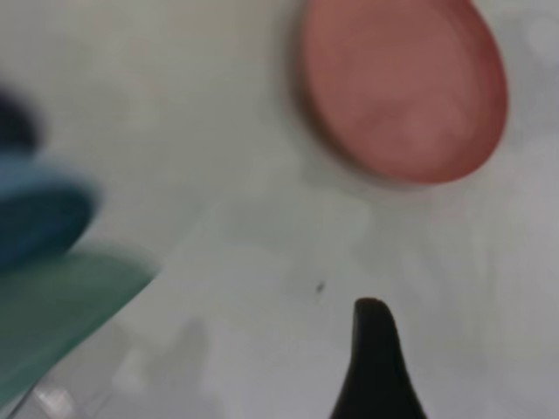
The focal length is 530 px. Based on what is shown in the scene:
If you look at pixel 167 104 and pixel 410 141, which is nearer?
pixel 167 104

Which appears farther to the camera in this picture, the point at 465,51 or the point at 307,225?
the point at 465,51

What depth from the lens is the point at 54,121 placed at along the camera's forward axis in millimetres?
330

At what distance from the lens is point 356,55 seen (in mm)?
432

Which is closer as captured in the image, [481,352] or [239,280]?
[239,280]

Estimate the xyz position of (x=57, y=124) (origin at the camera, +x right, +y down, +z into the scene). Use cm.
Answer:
(-14.0, -5.6, 33.1)

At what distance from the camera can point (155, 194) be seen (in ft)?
1.141

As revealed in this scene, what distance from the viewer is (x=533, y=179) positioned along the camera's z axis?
506mm

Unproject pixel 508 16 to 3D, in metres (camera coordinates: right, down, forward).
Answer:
(0.223, -0.200, 0.539)

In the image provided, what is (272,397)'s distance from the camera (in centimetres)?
35.2

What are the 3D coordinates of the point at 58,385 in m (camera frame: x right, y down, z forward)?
(-0.126, 0.095, 0.301)

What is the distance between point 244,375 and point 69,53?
0.236 m

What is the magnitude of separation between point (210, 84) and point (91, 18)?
3.40 inches

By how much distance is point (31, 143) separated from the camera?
1.054 feet

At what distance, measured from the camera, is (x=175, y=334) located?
0.334 meters

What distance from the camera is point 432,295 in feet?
1.399

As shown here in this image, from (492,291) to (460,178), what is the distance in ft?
0.329

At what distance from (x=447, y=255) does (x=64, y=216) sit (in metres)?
0.293

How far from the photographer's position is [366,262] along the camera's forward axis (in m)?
0.406

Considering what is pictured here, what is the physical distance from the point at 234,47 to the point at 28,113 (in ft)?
0.494

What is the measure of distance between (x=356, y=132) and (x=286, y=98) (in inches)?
2.39
